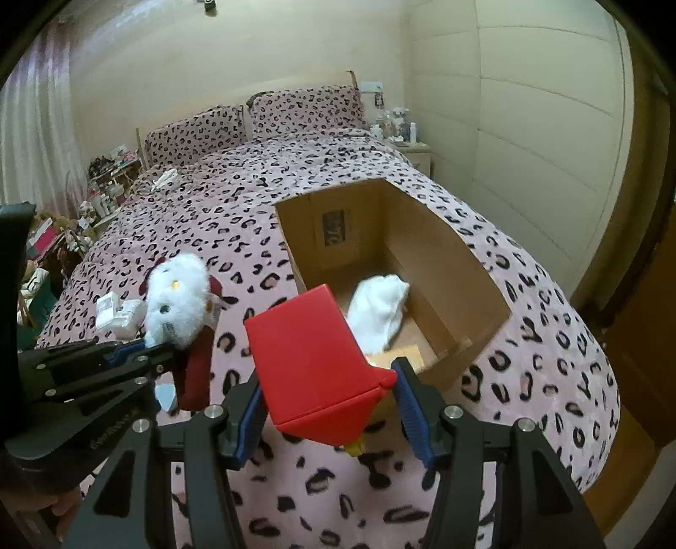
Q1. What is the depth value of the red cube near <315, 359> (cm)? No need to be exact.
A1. Close to 9 centimetres.

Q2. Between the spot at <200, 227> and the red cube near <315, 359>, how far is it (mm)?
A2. Straight line: 672 millimetres.

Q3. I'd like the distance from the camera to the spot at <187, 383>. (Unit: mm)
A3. The depth is 139 millimetres.

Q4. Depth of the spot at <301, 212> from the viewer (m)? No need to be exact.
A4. Close to 0.30 metres.

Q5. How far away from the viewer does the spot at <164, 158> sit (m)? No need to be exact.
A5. That's 1.34 metres.

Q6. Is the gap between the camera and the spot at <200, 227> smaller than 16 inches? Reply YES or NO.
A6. NO.

